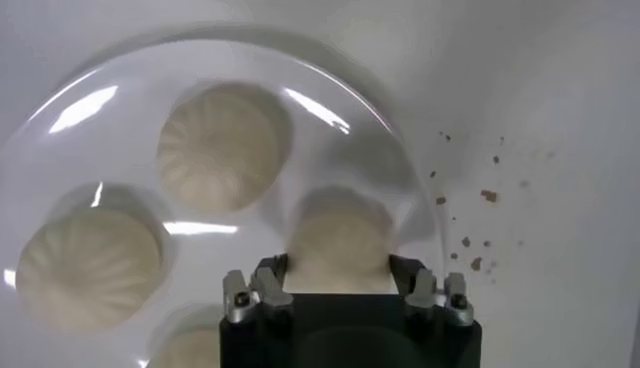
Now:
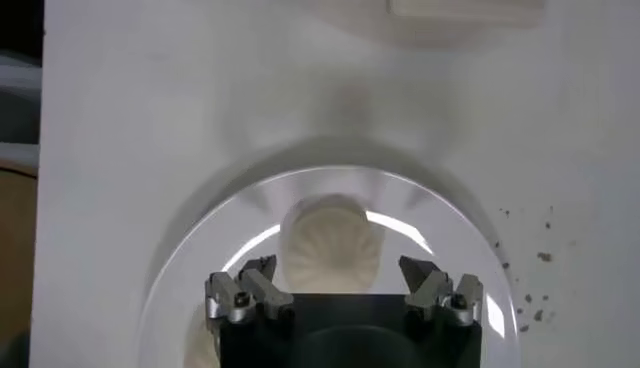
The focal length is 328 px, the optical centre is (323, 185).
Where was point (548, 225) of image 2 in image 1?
[496, 159]
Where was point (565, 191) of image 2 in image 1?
[520, 122]
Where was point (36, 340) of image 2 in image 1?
out of view
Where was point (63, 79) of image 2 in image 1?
out of view
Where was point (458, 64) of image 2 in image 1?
out of view
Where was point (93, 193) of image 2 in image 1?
out of view
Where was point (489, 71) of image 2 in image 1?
out of view
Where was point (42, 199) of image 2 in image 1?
out of view
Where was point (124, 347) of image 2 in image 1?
out of view
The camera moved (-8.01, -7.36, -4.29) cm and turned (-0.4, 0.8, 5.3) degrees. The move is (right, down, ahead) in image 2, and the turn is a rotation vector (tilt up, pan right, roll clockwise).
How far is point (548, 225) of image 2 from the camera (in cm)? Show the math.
In image 1: (496, 159)
Lens distortion: small
With the camera's turn undone = (496, 159) rotated by (0.4, -0.8, -5.3) degrees = (487, 141)
Disparity in y = 141 - 225 = -84 px
Pixels from centre = 141 - 185 = -44 px
Depth = (focal length × move down - pixels from centre × move ahead) / disparity = (328 × (-7.36) - (-44) × (-4.29)) / (-84) = (-2414.08 - 188.76) / (-84) = -2602.84 / (-84) = 31.0 cm
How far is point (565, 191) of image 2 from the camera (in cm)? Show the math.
In image 1: (520, 122)
Lens distortion: small
With the camera's turn undone = (520, 122) rotated by (0.4, -0.8, -5.3) degrees = (507, 103)
Disparity in y = 103 - 191 = -88 px
Pixels from centre = 103 - 185 = -82 px
Depth = (focal length × move down - pixels from centre × move ahead) / disparity = (328 × (-7.36) - (-82) × (-4.29)) / (-88) = (-2414.08 - 351.78) / (-88) = -2765.86 / (-88) = 31.4 cm
